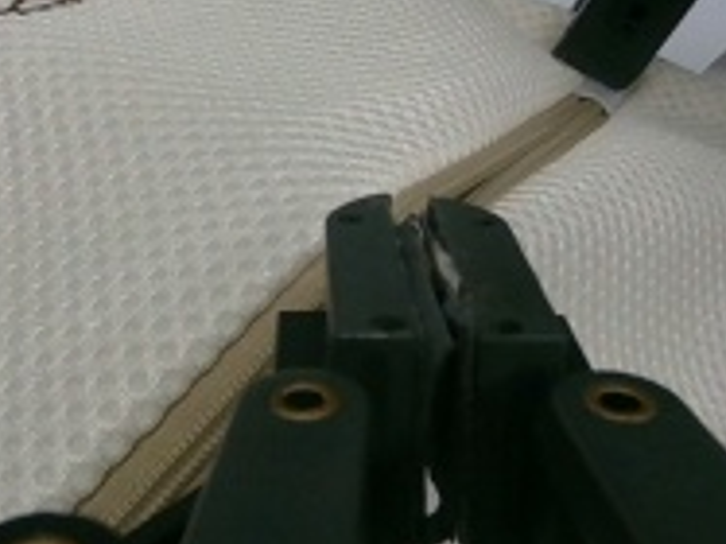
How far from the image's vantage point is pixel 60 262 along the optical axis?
0.540ft

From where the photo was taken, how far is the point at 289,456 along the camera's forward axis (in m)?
0.07

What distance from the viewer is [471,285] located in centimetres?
8.6

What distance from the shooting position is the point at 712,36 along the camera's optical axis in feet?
1.21

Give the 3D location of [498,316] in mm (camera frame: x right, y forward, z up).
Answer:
(13, 81, -4)

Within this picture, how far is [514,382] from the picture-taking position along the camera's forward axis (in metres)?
0.08

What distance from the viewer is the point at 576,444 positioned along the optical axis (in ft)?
0.22

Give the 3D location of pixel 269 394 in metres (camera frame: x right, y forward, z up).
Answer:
(-0.008, 0.072, -0.010)

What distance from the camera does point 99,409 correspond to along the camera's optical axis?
0.438ft

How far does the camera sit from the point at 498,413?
79 millimetres

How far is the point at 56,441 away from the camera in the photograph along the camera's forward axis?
5.01 inches
